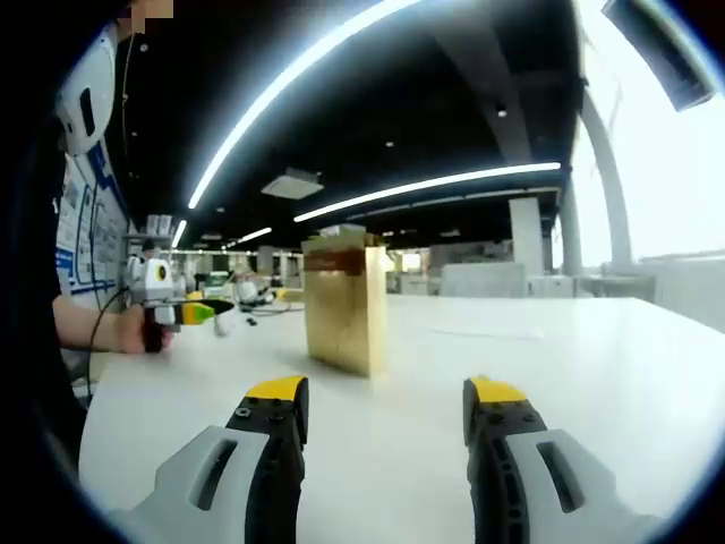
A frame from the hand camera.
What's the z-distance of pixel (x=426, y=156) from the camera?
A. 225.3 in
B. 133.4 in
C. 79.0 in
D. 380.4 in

B. 133.4 in

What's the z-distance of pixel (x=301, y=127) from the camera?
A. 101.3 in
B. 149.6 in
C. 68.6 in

A. 101.3 in

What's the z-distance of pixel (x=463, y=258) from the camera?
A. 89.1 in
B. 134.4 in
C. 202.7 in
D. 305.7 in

C. 202.7 in

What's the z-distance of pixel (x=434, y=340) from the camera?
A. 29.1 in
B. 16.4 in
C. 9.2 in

B. 16.4 in

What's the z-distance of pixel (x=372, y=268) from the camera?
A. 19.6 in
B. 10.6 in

B. 10.6 in

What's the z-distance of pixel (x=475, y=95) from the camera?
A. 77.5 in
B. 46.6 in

A. 77.5 in

